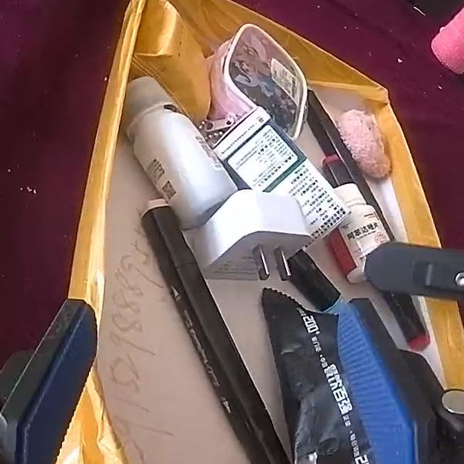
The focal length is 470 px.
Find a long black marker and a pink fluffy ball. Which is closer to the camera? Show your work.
Long black marker: pixel (212, 347), depth: about 19.3 cm
Pink fluffy ball: pixel (365, 139), depth: about 32.9 cm
Compare the depths: 19.3 < 32.9
Closer: long black marker
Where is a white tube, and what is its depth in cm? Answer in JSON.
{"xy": [169, 151], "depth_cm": 22.2}
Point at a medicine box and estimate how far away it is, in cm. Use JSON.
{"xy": [281, 170], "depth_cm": 24.1}
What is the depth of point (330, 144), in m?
0.33
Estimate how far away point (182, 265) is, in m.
0.21
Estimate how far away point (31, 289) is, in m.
0.18
